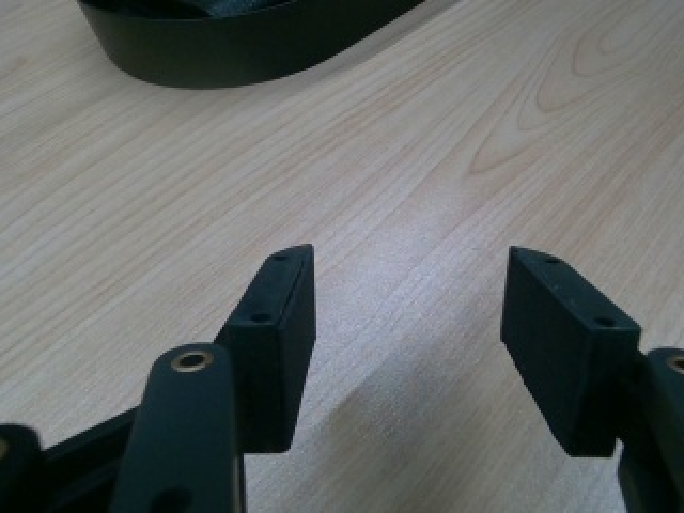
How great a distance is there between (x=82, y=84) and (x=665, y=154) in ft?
0.81

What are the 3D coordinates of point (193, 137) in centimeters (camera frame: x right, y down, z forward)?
(-6.0, -4.8, 19.0)

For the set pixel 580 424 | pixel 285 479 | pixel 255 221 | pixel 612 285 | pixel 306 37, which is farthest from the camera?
pixel 306 37

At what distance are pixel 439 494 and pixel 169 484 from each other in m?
0.08

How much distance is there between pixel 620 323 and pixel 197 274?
12.0 cm

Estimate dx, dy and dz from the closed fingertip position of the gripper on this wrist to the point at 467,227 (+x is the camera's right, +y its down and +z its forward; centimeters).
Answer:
(2.5, -1.1, 3.8)

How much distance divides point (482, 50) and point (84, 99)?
0.593 ft

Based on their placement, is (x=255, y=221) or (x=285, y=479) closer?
(x=285, y=479)

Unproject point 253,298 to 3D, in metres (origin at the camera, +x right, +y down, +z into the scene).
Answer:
(-0.015, 0.007, 0.078)

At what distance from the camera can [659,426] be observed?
0.188 ft

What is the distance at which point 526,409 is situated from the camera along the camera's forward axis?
0.11 meters

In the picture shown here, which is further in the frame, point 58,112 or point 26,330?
point 58,112

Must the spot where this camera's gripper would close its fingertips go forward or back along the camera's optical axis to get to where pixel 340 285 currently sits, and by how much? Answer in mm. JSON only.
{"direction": "forward", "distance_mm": 30}

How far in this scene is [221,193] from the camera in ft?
0.56

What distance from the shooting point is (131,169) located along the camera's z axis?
182mm

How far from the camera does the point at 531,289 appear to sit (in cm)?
8.6

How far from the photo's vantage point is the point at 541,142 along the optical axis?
0.17m

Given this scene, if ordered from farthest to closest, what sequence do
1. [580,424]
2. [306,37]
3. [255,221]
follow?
[306,37], [255,221], [580,424]

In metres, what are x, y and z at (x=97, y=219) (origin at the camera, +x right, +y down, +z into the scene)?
(-0.086, -0.013, 0.168)

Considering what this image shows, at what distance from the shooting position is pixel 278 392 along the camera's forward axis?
0.07 metres

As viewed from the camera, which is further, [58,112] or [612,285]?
[58,112]

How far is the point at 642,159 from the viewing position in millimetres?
158

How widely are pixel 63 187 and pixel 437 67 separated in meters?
0.16

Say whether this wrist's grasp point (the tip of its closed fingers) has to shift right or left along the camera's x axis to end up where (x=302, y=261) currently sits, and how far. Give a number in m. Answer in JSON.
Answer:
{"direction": "left", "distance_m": 0.023}

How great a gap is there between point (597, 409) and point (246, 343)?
2.17 inches

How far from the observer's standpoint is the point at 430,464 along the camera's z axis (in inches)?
4.28

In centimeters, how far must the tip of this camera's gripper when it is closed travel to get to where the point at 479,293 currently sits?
3.5
